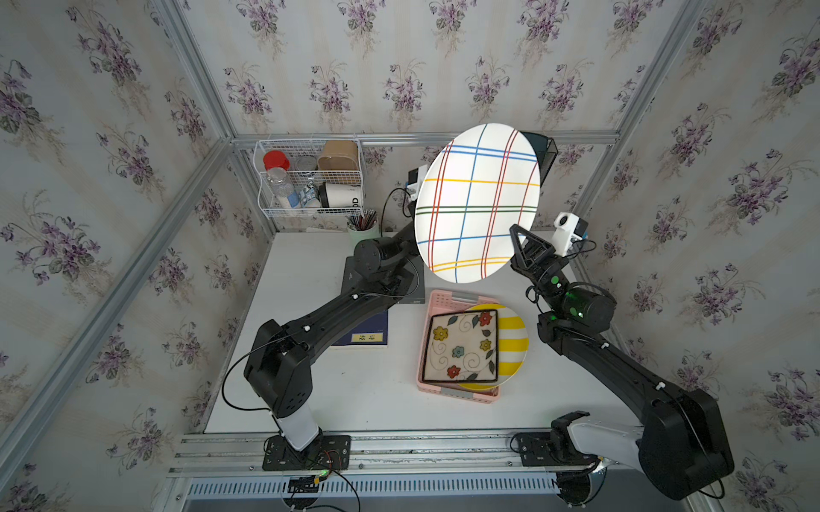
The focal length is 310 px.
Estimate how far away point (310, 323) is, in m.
0.48
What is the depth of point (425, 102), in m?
0.91
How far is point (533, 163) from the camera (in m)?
0.51
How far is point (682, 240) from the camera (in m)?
0.79
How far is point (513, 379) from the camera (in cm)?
75.7
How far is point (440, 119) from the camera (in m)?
0.96
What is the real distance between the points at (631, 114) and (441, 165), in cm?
81.2
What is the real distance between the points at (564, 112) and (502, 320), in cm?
64.8
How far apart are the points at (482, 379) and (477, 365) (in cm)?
4.0
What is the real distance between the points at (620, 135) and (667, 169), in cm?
19.3
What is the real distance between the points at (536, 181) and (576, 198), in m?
0.76
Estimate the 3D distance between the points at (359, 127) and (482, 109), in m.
0.38
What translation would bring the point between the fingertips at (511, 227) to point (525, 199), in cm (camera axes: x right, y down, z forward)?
1.7, -4.6, -1.9
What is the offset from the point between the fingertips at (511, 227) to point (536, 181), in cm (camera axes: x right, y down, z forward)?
3.2, -7.4, -3.0
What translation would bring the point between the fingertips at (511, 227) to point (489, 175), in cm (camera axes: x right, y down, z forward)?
-5.6, -7.5, -6.5
